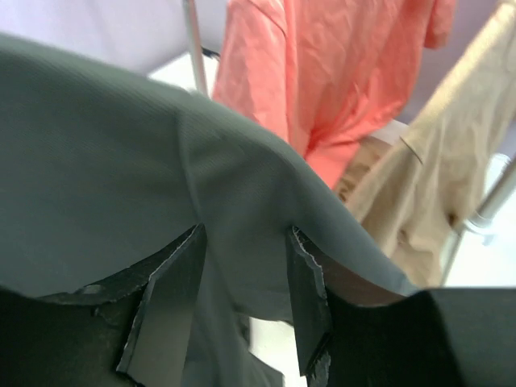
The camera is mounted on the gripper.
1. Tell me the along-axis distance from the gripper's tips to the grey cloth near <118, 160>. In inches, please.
0.4
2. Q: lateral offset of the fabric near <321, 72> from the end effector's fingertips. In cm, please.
right by 8.8
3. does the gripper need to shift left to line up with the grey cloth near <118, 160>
yes
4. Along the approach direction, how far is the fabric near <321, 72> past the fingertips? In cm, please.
31.2
